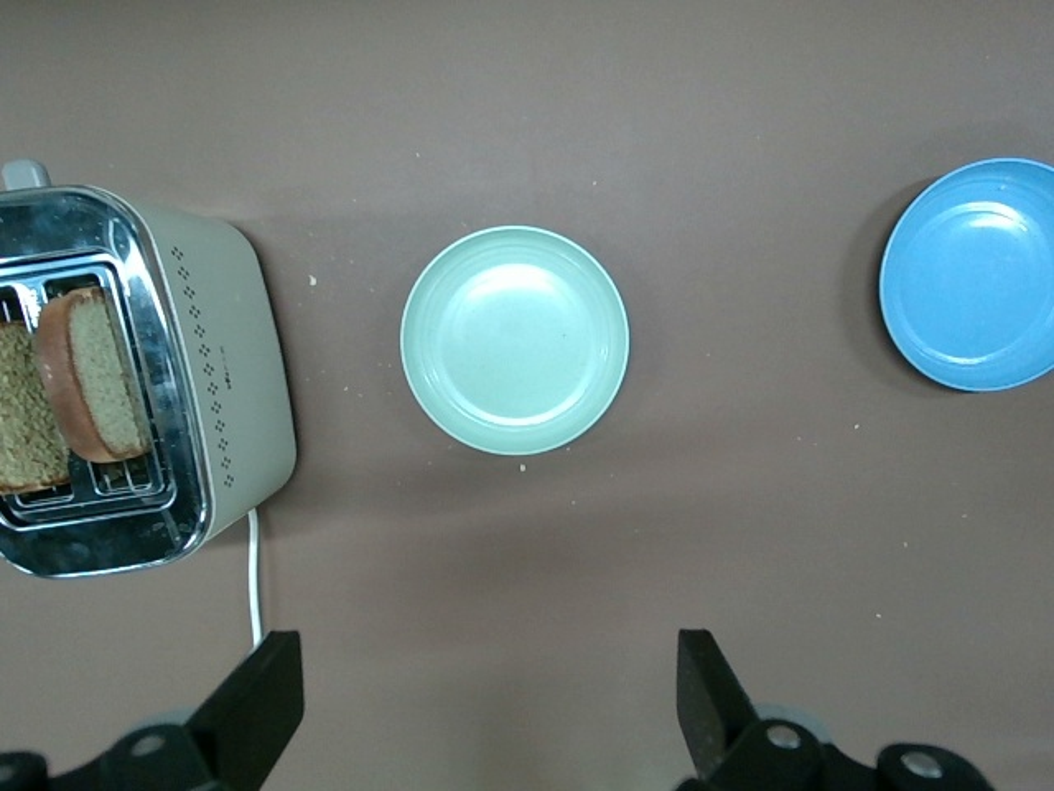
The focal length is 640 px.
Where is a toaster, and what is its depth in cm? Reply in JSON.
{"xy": [177, 272], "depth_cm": 41.6}
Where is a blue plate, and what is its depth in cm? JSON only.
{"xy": [967, 264], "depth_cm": 56.2}
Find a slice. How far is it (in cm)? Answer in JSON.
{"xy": [83, 363], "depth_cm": 36.2}
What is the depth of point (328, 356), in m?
0.580
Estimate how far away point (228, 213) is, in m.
0.560
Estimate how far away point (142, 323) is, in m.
0.396
